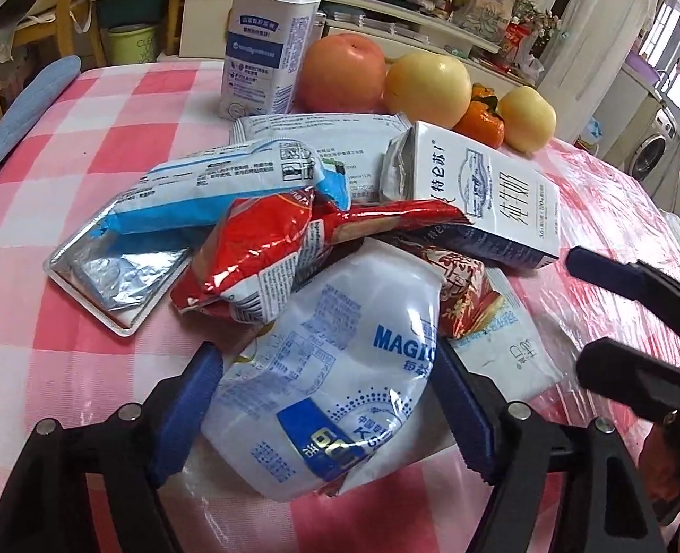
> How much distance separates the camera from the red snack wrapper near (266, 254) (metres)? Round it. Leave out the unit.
0.09
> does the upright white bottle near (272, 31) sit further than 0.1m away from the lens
Yes
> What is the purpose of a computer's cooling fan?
A cooling fan moves air through the computer to carry heat away from its components.
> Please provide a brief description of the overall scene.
A gripper with dark jaws reaches towards a pile of packaging on a table covered with a checked cloth. Several round fruits and an upright carton stand behind the pile. Household furnishings are visible in the background of the room.
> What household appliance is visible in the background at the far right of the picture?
A washing machine
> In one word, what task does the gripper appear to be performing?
Grasping
